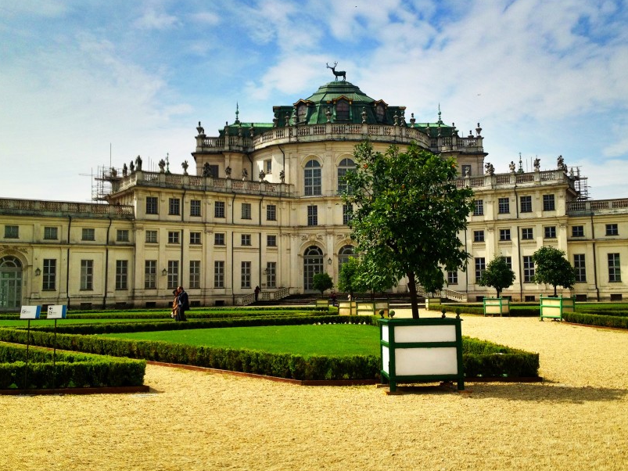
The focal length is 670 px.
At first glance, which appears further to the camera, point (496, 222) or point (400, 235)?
point (496, 222)

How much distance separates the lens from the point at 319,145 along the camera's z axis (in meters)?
55.7

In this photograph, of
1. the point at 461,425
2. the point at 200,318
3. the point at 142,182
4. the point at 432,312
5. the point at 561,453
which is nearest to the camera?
the point at 561,453

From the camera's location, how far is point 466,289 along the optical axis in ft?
171

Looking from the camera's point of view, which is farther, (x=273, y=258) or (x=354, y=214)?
(x=273, y=258)

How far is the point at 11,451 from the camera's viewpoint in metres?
8.71

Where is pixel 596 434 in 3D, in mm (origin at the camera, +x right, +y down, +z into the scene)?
(3903, 2752, 9139)

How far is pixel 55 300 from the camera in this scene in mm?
45534

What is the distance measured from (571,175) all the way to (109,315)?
4870cm

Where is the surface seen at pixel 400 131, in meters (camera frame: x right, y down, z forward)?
(7.39, -8.89, 56.30)

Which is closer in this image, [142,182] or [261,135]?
[142,182]

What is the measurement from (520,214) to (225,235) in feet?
75.8

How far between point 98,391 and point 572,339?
1618cm

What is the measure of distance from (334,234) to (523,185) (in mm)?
15667

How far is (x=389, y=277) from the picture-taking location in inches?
628

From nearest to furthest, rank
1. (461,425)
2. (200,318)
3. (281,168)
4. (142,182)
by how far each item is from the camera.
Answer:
(461,425)
(200,318)
(142,182)
(281,168)

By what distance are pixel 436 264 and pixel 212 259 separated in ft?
122

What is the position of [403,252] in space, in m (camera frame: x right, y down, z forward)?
(2.12, 0.40, 15.83)

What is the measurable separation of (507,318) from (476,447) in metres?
26.8

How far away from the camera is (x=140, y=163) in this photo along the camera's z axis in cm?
5006

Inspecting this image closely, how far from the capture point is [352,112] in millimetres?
58909

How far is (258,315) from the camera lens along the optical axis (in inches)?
1201

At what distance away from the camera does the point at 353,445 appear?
882cm
